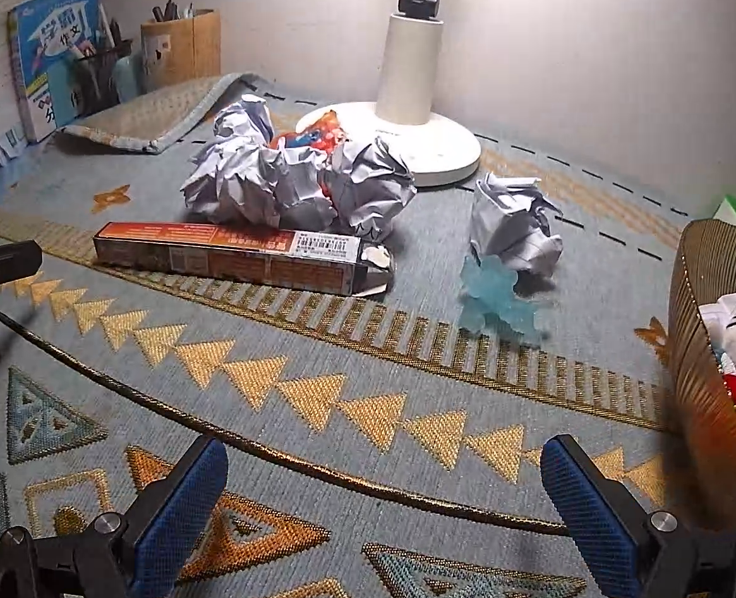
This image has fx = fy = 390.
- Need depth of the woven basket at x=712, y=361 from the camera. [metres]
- Roughly 0.095 metres from the viewpoint.
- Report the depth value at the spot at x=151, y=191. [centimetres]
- 24.0 centimetres from the camera.
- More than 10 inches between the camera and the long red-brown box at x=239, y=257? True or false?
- False
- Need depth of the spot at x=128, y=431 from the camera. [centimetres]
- The spot at x=128, y=431 sits about 12.7 centimetres away.
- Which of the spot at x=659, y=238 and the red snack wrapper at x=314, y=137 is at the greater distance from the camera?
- the spot at x=659, y=238
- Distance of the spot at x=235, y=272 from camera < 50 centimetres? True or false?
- True
